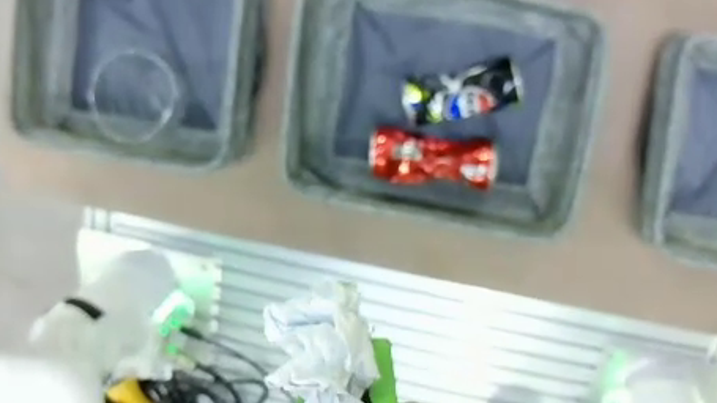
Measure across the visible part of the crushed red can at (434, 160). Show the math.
True size ≈ 12.5 cm
Endpoints: (369, 152), (497, 168)
Apparent size = √((497 − 369)² + (168 − 152)²) = 129 px
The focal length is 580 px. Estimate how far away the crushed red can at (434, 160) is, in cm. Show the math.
Depth = focal length × true size / apparent size = 580 × 12.5 / 129 = 56.2 cm
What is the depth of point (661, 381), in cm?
71.3
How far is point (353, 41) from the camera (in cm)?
56.7
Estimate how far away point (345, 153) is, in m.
0.61
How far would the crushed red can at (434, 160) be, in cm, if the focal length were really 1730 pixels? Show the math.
Depth = focal length × true size / apparent size = 1730 × 12.5 / 129 = 167.6 cm
